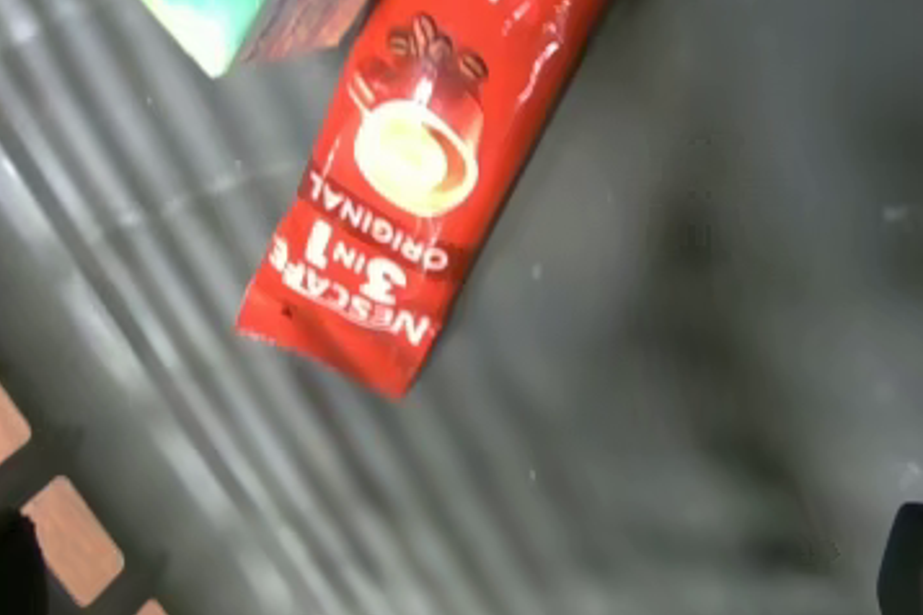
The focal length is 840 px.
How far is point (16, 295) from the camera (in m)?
0.168
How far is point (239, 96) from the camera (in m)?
0.140
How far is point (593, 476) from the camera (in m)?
0.151
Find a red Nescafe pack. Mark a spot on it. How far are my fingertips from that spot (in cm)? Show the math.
Where the fingertips would meet: pixel (455, 553), depth ~ 9.5 cm
Red Nescafe pack: pixel (482, 19), depth ~ 10.8 cm
Forward = object depth - fingertip depth = 10.8 - 9.5 = 1.3 cm
Right of the fingertips ~ 0.3 cm
Down from the fingertips ~ -6.4 cm
Straight-line distance = sqrt(forward**2 + right**2 + down**2) = sqrt(1.3**2 + 0.3**2 + (-6.4)**2) = 6.5 cm
